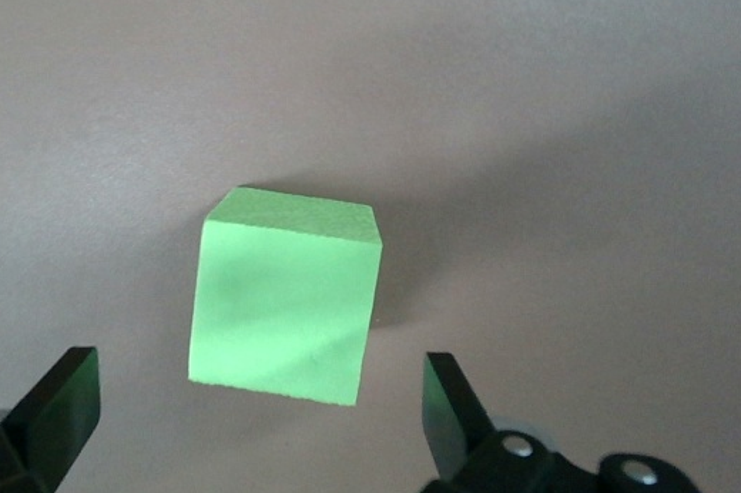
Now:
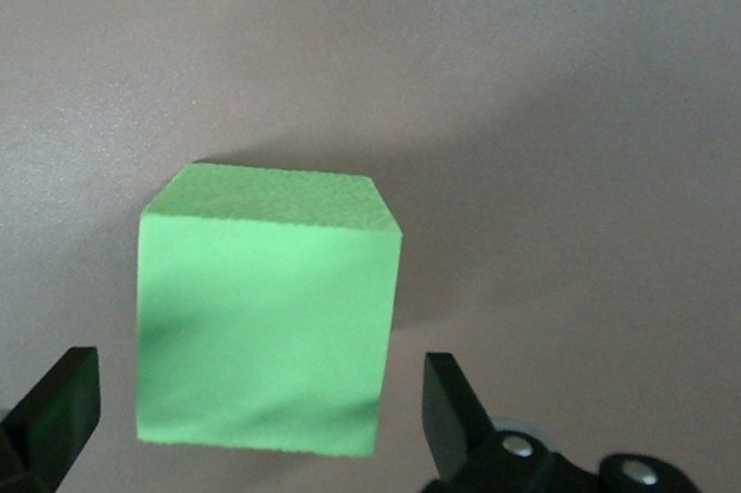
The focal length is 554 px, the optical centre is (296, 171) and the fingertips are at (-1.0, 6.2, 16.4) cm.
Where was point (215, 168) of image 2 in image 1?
[255, 192]
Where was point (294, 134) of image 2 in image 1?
[315, 170]
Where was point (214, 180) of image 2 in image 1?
[254, 200]
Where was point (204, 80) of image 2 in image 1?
[250, 125]
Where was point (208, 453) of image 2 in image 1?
[237, 397]
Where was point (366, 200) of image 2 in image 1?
[363, 221]
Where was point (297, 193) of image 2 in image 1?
[313, 213]
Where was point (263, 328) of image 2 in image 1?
[282, 306]
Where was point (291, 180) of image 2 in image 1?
[310, 204]
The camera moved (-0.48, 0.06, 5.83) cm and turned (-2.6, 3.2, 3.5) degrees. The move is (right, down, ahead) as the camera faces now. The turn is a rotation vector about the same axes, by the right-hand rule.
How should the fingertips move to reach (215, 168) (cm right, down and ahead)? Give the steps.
In image 1: (255, 192)
Lens distortion: small
Corrected for the turn = (255, 192) rotated by (2.6, -3.2, -3.5) degrees = (224, 170)
Disparity in x = 224 − 215 = 9 px, too small to triangulate
Depth ≈ 17.7 cm
Right of the camera = (x − centre x) × depth ÷ focal length = (215 − 296) × 17.7 ÷ 554 = -2.6 cm
Down from the camera = (y − centre y) × depth ÷ focal length = (168 − 171) × 17.7 ÷ 554 = -0.1 cm
From the fingertips = (right, down, depth) − fingertips = (-2.6, -0.1, 17.7) − (-1.0, 6.2, 16.4) = (-1.6, -6.3, 1.3) cm
Is that point where the fingertips would close? no
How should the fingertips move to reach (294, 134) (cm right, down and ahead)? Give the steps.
In image 1: (315, 170)
Lens distortion: small
Corrected for the turn = (315, 170) rotated by (2.6, -3.2, -3.5) degrees = (283, 145)
Disparity in x = 283 − 294 = -11 px
Pixels from centre = 283 − 296 = -13 px
Depth = (focal length × move right − pixels from centre × move ahead) ÷ disparity = (554 × (-0.48) − (-13) × 5.83) ÷ (-11) = (-265.92 − (-75.79)) ÷ (-11) = -190.13 ÷ (-11) = 17.3 cm
Right of the camera = (x − centre x) × depth ÷ focal length = (294 − 296) × 17.3 ÷ 554 = -0.1 cm
Down from the camera = (y − centre y) × depth ÷ focal length = (134 − 171) × 17.3 ÷ 554 = -1.2 cm
From the fingertips = (right, down, depth) − fingertips = (-0.1, -1.2, 17.3) − (-1.0, 6.2, 16.4) = (0.9, -7.4, 0.9) cm
Is that point where the fingertips would close? no
